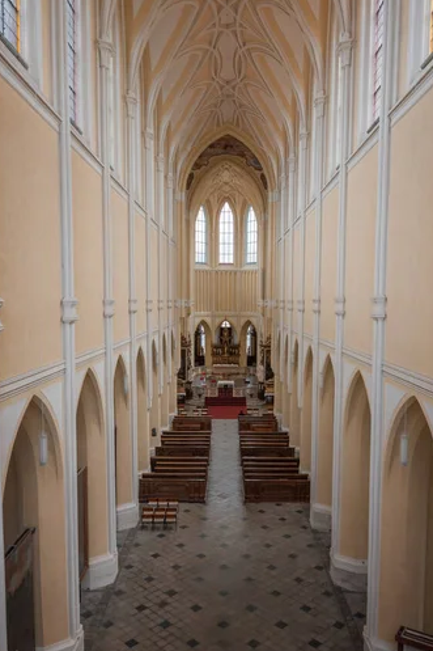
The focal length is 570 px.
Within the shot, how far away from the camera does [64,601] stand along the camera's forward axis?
9379 millimetres

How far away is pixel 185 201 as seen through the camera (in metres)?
36.1

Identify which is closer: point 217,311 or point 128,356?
point 128,356

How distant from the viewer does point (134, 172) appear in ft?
53.1

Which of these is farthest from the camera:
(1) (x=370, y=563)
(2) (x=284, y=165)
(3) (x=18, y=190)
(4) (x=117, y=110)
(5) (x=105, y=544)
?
(2) (x=284, y=165)

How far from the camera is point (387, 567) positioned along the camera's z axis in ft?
30.4

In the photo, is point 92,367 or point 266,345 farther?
point 266,345

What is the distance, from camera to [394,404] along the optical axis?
8976mm

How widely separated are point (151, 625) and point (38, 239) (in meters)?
7.79

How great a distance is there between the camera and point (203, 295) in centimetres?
4792

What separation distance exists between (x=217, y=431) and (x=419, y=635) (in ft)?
63.2

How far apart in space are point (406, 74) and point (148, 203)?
11.8 m

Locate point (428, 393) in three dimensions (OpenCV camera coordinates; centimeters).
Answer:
(283, 91, 747)

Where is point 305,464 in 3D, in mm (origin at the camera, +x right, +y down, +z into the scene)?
(2985, 4653, 18786)

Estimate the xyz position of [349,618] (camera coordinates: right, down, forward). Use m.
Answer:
(2.70, 5.94, 11.24)

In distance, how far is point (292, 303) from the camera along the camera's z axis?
71.6 feet

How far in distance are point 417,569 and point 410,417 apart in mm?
2678

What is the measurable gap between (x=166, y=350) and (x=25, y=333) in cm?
1834

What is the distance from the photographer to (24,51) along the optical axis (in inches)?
334

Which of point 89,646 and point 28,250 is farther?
point 89,646

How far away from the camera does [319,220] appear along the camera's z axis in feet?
51.8

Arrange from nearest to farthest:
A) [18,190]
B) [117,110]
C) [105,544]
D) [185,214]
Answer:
[18,190], [105,544], [117,110], [185,214]

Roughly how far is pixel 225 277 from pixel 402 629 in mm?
40623
